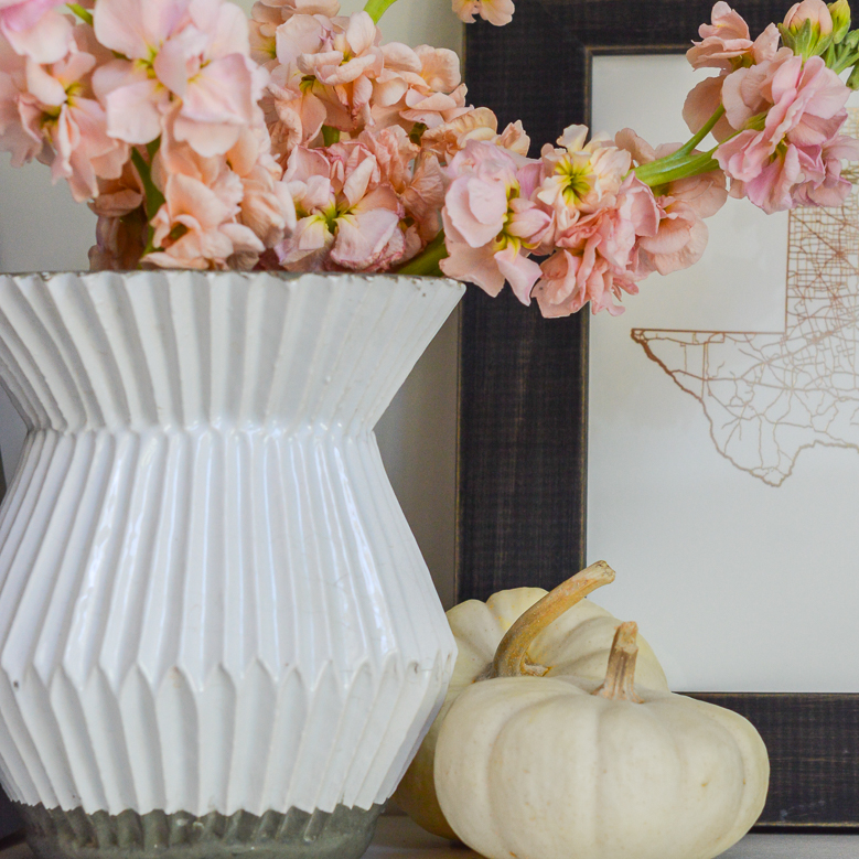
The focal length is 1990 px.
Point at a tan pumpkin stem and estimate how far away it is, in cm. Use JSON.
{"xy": [544, 619], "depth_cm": 54.5}
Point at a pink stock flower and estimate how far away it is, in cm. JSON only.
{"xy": [593, 223], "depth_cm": 49.9}
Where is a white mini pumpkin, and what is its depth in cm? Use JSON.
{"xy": [598, 772], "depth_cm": 48.6}
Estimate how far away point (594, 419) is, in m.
0.620
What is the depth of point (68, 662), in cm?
47.4
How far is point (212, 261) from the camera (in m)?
0.484
